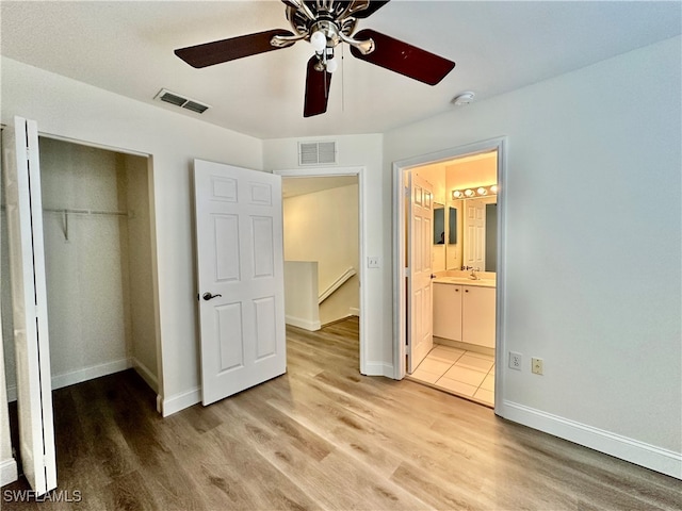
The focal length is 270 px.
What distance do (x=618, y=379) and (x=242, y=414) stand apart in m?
2.52

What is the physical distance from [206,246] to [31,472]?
154 centimetres

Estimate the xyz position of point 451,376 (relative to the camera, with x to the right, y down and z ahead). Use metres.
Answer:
(1.07, 1.18, 2.67)

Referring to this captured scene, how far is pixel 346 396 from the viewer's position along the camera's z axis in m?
2.35

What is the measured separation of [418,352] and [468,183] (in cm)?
232

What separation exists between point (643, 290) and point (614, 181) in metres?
0.65

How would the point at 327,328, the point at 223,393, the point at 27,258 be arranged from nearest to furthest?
the point at 27,258, the point at 223,393, the point at 327,328

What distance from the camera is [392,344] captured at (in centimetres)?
265

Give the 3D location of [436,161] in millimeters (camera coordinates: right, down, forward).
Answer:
(802, -793, 2311)

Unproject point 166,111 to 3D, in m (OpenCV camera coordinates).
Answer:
(-1.34, -1.11, 2.12)

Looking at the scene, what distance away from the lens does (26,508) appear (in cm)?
138

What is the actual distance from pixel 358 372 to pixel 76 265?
9.57 ft

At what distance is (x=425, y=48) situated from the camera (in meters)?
1.50

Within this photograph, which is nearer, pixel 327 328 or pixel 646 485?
pixel 646 485

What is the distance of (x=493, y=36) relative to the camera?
1.39 m

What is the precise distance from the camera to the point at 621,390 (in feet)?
5.38

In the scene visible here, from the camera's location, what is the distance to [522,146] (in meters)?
1.92

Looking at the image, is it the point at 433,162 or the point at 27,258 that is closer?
the point at 27,258

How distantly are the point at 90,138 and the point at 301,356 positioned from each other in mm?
2660

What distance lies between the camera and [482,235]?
356cm

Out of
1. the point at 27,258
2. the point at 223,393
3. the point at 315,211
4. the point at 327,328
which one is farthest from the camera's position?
the point at 315,211

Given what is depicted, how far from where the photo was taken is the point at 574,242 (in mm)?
1761

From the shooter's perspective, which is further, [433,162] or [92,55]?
[433,162]
